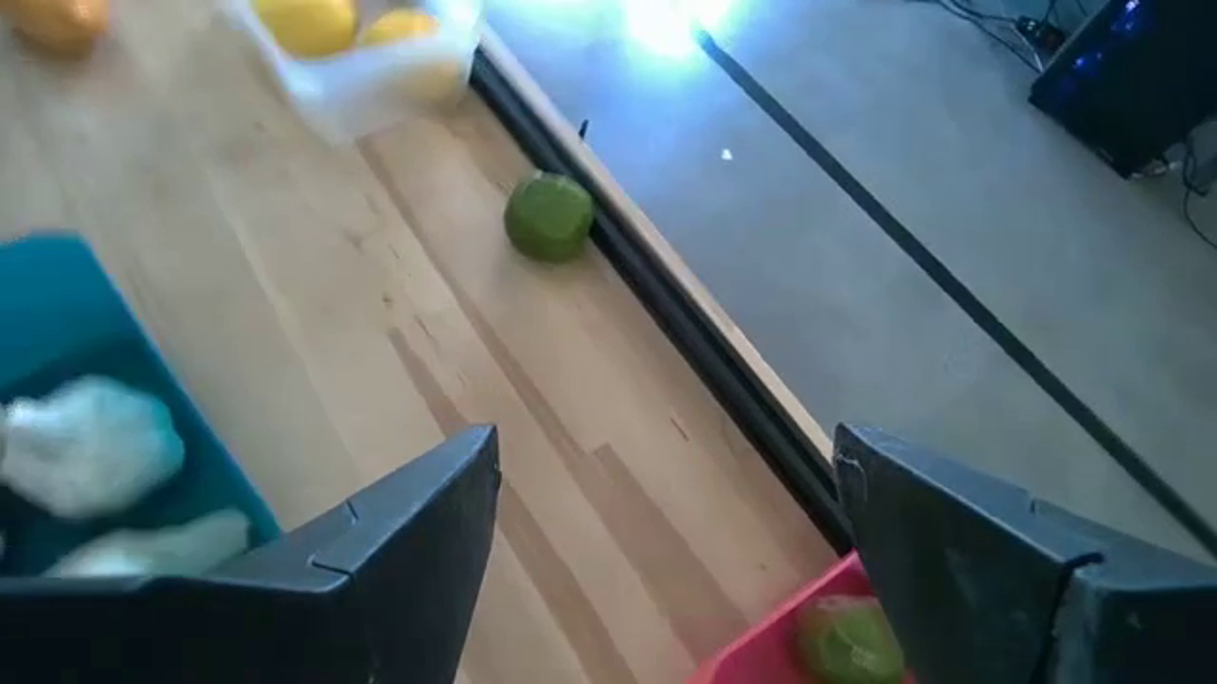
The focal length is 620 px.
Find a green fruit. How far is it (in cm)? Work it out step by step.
Location: (546, 217)
Opposite edges: (506, 205), (589, 229)
Size in pixels = sqrt((589 - 506)**2 + (229 - 205)**2) = 86 px
Real size ~ 5.0 cm
Depth = focal length * real size / size in pixels = 620 * 5.0 / 86 = 36.0 cm
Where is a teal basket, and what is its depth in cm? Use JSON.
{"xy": [73, 335], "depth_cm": 28.7}
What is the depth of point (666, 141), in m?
1.761
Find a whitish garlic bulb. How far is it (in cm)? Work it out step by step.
Location: (90, 443)
Opposite edges: (66, 385), (108, 513)
Size in pixels = sqrt((108 - 66)**2 + (513 - 385)**2) = 135 px
Real size ~ 5.5 cm
Depth = focal length * real size / size in pixels = 620 * 5.5 / 135 = 25.3 cm
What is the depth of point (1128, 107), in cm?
210.7
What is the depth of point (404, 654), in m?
0.067
